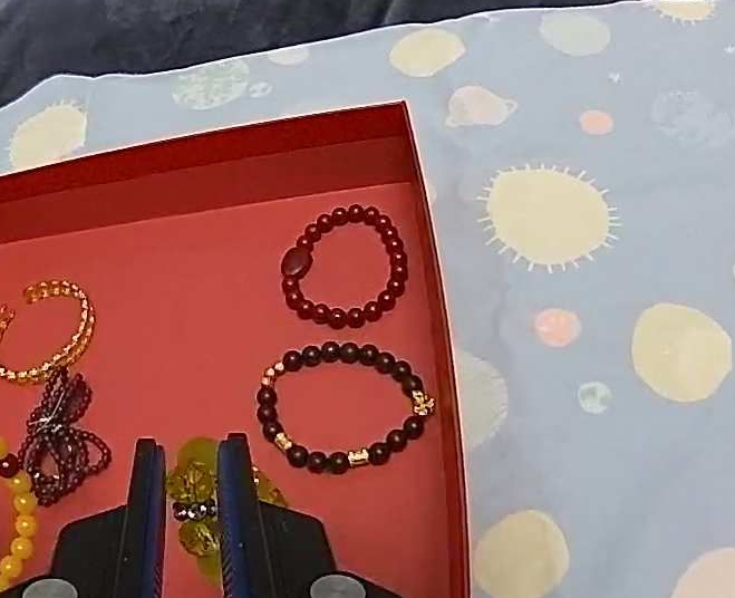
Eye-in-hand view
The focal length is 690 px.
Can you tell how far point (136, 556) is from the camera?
Approximately 8.1 centimeters.
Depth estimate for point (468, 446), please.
Approximately 25.8 centimeters.
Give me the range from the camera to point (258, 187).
Approximately 33.9 centimeters.
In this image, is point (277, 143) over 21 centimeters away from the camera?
Yes.
